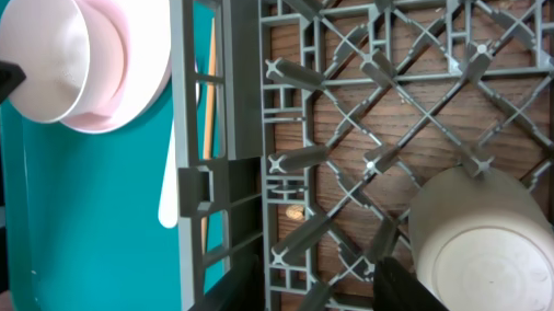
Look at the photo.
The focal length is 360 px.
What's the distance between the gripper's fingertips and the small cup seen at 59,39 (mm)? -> 389 mm
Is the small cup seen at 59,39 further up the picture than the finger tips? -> yes
